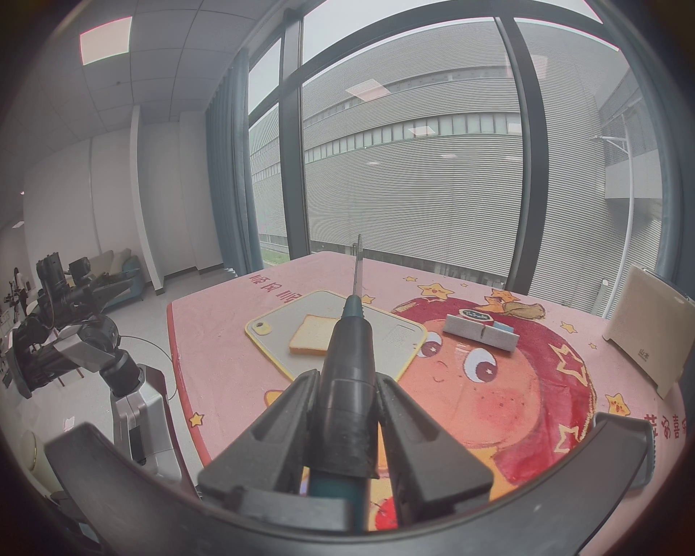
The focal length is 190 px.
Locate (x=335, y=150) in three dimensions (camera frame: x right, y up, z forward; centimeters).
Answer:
(-7.1, 84.6, 110.7)

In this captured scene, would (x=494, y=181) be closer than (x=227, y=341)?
No

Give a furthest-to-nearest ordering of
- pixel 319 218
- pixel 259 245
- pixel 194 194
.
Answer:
pixel 194 194
pixel 259 245
pixel 319 218

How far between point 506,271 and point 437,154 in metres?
0.627

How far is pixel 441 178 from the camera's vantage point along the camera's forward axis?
2.521 ft

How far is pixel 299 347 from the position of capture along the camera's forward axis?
241 mm

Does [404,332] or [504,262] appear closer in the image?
[404,332]

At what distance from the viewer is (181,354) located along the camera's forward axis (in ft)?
0.758

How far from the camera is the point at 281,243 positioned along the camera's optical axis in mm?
1818

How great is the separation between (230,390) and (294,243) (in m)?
1.385

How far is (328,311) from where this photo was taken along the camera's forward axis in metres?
0.348

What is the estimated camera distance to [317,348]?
239mm

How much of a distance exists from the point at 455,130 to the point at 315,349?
1.009m

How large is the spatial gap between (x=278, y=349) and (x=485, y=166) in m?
0.977

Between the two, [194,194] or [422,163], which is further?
[194,194]

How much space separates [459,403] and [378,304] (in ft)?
0.765

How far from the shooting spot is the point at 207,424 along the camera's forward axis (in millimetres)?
140

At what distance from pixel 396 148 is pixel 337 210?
1.868 feet

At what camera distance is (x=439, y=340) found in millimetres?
264

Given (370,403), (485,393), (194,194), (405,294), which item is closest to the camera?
(370,403)

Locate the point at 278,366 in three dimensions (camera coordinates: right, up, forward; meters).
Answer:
(-0.089, -0.117, 0.225)

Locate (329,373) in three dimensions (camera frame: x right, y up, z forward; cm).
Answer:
(-0.7, -3.9, 7.1)

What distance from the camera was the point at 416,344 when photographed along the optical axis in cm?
25.6
